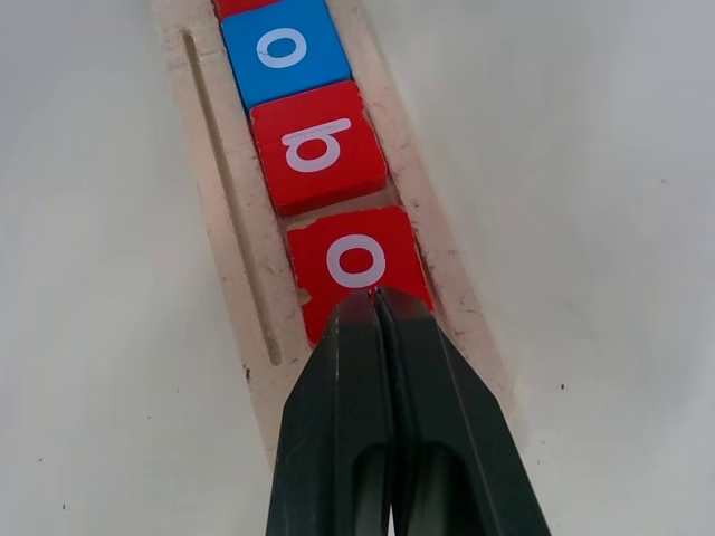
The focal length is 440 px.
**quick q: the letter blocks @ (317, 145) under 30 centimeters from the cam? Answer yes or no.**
Yes

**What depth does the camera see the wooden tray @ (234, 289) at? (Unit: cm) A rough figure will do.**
11 centimeters

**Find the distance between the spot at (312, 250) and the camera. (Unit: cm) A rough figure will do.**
11 centimeters

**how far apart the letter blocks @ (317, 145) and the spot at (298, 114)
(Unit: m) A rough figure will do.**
0.01 meters

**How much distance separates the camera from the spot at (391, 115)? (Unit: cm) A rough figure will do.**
12 centimeters

